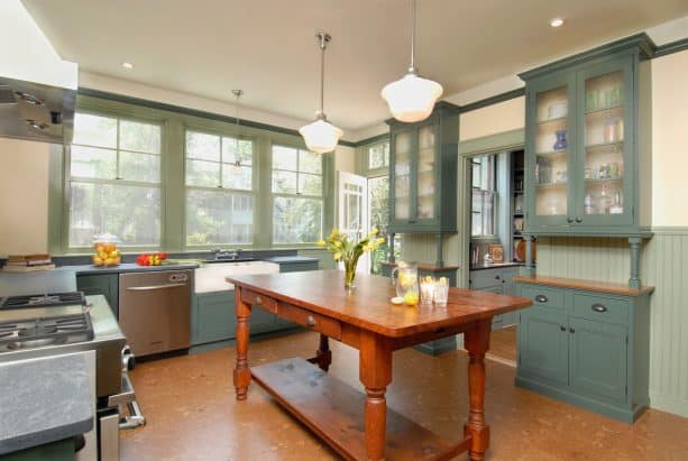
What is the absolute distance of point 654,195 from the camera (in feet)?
9.15

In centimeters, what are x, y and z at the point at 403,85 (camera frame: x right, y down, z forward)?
(29, -71, 179)

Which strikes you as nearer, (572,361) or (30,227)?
(572,361)

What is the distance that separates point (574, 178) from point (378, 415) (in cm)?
244

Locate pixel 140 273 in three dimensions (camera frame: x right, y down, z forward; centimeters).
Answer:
(-196, 41, 351)

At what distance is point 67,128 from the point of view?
1675 mm

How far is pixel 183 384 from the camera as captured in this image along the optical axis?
3.10 meters

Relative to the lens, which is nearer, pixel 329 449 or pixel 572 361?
pixel 329 449

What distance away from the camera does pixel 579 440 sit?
2324 mm

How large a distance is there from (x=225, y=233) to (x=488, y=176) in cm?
380

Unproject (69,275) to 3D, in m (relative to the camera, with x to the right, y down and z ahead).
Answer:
(-1.86, 0.30, 2.46)

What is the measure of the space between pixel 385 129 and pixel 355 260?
3.38m

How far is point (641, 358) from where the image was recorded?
8.75 feet

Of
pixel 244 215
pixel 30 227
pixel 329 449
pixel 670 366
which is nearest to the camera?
pixel 329 449

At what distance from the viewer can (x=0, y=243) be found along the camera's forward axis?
3.31 meters

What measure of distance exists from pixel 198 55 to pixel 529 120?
9.87 ft

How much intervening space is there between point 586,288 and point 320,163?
3.84m

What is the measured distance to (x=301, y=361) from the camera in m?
3.19

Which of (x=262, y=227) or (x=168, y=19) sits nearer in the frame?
(x=168, y=19)

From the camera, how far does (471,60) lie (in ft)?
10.7

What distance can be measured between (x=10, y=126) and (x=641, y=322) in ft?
12.9

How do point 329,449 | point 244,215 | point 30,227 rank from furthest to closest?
point 244,215 → point 30,227 → point 329,449

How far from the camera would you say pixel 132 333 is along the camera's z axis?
3.46 meters
